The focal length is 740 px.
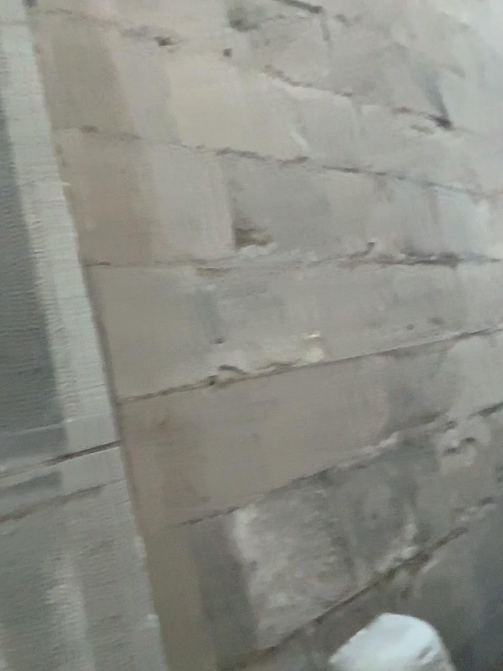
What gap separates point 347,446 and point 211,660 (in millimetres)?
737

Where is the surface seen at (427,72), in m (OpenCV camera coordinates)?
(0.71, -1.05, 3.04)

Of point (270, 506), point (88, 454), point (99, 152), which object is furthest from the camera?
point (270, 506)

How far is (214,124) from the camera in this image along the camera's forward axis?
1.96 meters

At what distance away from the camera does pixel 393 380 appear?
7.67ft

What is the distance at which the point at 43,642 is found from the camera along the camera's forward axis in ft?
3.93

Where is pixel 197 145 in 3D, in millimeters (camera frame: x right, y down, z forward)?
(-139, -481, 1890)

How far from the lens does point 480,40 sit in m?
3.73

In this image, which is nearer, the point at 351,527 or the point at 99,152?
the point at 99,152

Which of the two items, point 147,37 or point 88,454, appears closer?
point 88,454

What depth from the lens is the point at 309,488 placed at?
1.93 metres

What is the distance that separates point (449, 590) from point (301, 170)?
4.51 ft

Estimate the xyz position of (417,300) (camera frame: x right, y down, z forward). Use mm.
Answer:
(565, -121, 2558)

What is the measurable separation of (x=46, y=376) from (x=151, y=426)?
1.15ft

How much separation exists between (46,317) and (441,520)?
1.57 metres

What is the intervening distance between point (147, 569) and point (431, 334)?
59.9 inches

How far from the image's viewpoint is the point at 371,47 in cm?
271

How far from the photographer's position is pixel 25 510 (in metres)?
1.22

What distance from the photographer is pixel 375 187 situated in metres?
2.51

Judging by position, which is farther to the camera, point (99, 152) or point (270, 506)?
point (270, 506)

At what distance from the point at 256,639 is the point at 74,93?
129 centimetres

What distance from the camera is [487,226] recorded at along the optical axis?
3.15 m

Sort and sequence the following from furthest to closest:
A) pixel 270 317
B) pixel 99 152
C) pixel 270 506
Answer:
pixel 270 317 → pixel 270 506 → pixel 99 152
